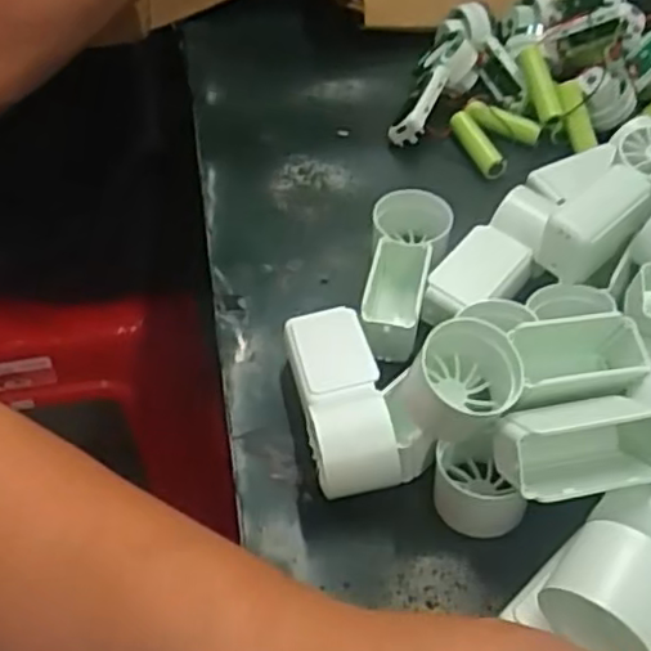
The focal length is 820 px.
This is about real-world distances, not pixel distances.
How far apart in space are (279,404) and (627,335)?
15.6 cm

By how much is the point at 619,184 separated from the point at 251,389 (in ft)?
0.658

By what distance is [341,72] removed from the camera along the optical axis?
57.5 cm

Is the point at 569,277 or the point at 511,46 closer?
the point at 569,277

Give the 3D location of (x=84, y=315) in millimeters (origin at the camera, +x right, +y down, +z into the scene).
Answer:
(-222, -8, 764)

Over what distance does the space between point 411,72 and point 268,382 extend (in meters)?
0.262

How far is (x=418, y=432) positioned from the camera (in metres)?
0.323

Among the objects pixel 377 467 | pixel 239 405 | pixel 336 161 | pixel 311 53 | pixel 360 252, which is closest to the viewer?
pixel 377 467

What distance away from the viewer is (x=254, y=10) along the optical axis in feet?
1.955

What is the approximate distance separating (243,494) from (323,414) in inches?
2.04

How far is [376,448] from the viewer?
0.323 meters

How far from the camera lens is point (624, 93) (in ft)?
1.652

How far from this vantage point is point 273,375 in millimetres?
390

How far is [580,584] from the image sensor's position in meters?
0.254

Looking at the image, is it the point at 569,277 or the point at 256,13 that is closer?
the point at 569,277

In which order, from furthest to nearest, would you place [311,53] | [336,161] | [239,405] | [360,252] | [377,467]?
[311,53] → [336,161] → [360,252] → [239,405] → [377,467]

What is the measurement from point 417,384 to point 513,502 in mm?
59

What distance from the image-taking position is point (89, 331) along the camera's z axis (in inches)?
29.93

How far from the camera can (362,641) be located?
220 mm

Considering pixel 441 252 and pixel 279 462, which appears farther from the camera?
pixel 441 252

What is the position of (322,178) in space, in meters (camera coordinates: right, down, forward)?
(-0.002, -0.085, 0.479)

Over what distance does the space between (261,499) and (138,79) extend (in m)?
0.611

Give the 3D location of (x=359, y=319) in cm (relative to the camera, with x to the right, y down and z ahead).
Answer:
(1.6, -0.2, 37.5)
